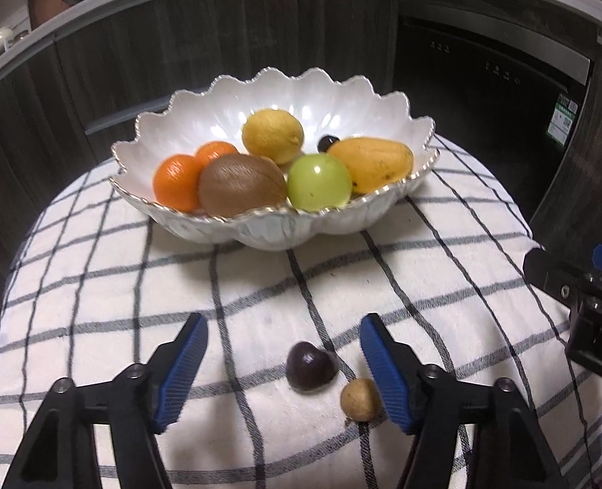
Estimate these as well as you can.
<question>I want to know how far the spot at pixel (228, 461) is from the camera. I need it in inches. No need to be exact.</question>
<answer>Estimated at 4 in.</answer>
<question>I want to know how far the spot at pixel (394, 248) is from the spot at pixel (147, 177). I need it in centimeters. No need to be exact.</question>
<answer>~22 cm</answer>
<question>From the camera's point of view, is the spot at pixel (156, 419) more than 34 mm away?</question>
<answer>yes</answer>
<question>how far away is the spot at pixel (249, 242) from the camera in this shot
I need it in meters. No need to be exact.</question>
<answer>I'd estimate 0.16 m.</answer>
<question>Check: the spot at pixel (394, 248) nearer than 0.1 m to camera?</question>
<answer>no</answer>
